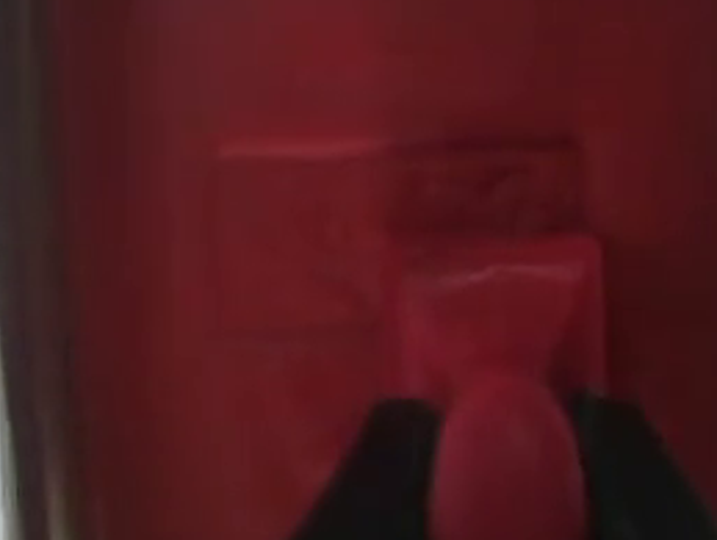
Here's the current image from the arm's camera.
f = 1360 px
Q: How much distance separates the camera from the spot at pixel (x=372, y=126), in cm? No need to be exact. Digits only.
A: 16
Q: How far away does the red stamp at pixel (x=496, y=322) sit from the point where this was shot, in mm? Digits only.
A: 115
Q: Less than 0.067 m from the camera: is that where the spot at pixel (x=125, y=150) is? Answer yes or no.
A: No.
